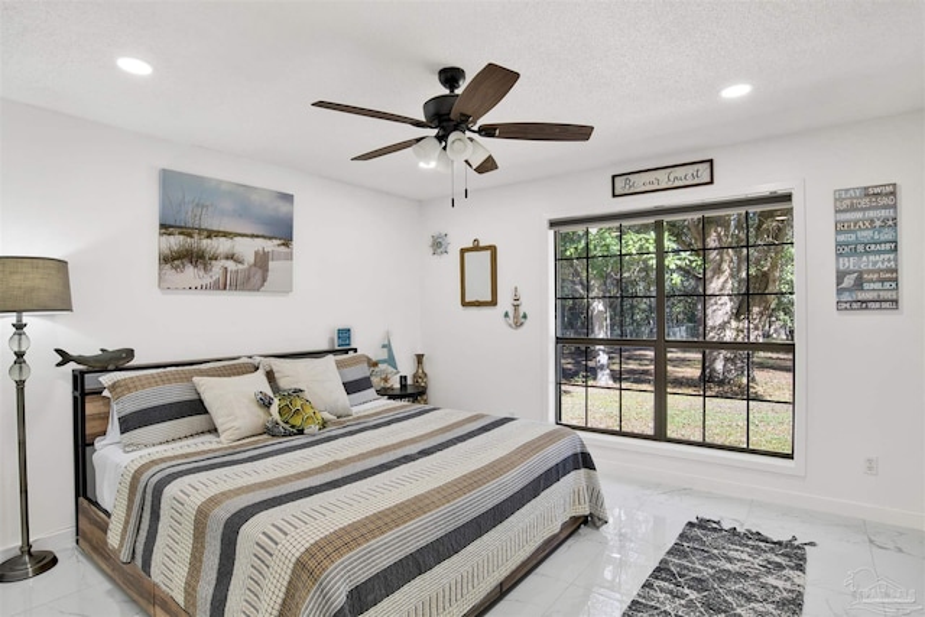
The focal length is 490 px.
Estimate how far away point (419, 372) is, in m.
5.016
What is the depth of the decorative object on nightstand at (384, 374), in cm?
450.4
